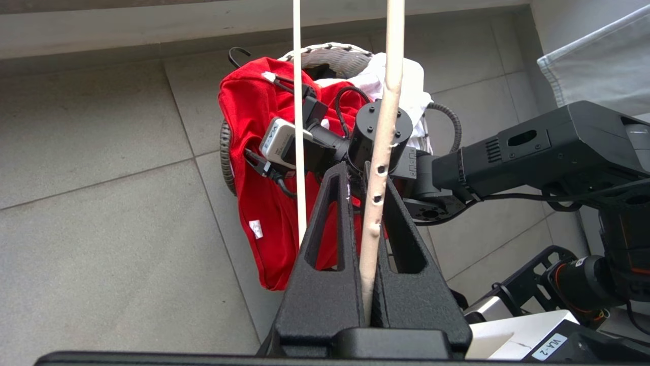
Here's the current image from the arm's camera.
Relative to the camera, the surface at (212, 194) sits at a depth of 79.2cm.
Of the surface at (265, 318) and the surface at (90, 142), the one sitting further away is the surface at (265, 318).
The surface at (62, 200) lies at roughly 66.7cm from the camera.
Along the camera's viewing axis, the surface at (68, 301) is 66.3cm out.
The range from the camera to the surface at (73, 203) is 67.5cm.
